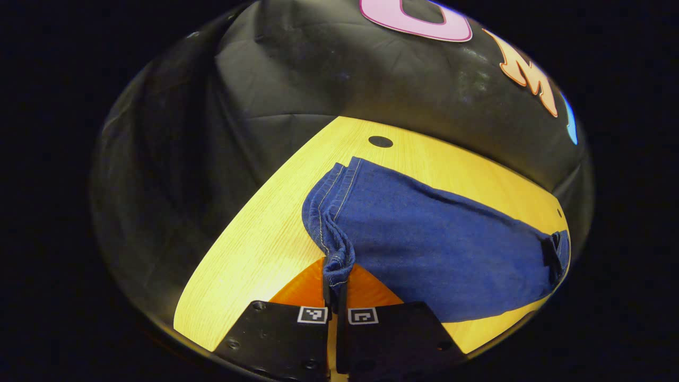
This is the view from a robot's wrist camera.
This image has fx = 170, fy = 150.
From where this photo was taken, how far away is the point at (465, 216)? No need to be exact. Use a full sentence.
The distance from the camera to the point at (465, 216) is 0.19 meters.
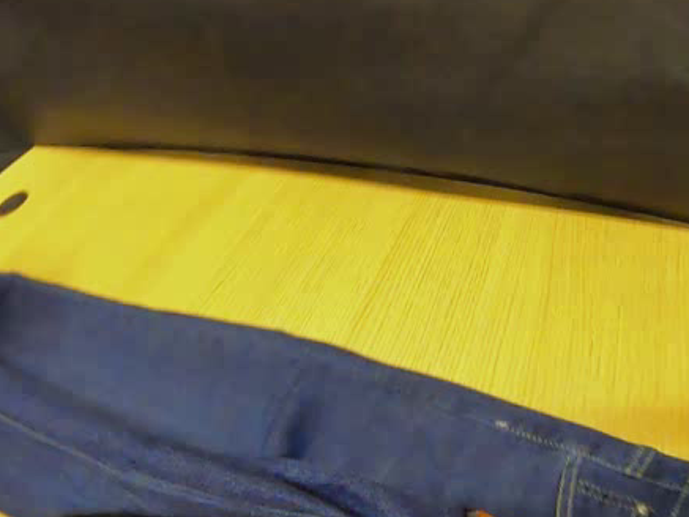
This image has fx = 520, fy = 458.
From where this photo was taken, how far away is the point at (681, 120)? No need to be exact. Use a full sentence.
The distance from the camera to the point at (681, 120) is 0.33 meters.
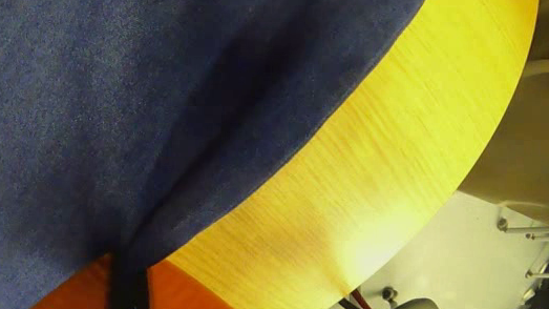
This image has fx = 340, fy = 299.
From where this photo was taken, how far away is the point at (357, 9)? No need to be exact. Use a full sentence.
The distance from the camera to the point at (357, 9) is 0.14 meters.
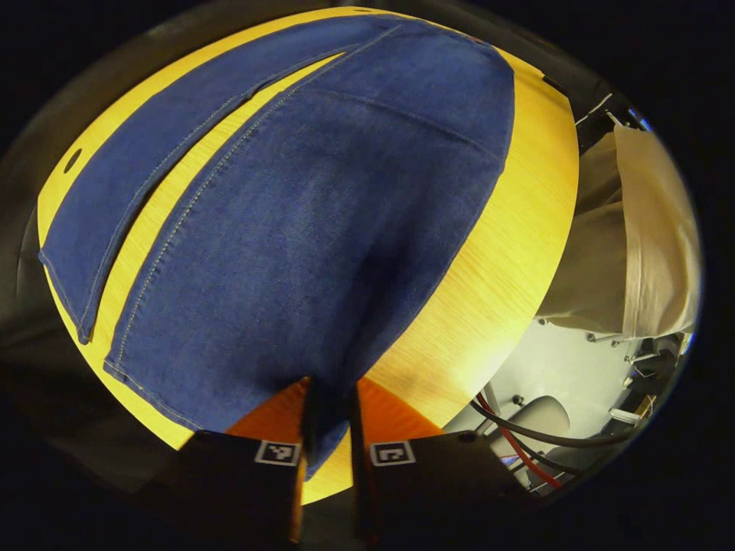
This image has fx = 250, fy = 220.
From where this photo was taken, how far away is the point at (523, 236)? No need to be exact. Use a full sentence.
The distance from the camera to the point at (523, 236) is 0.17 meters.
